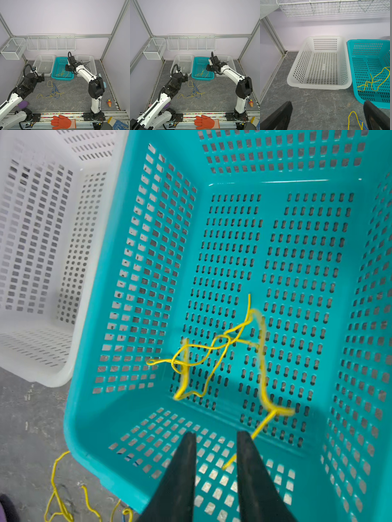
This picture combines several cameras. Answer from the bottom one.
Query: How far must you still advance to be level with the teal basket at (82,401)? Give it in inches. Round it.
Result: 4 inches
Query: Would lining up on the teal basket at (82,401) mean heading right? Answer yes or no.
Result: No
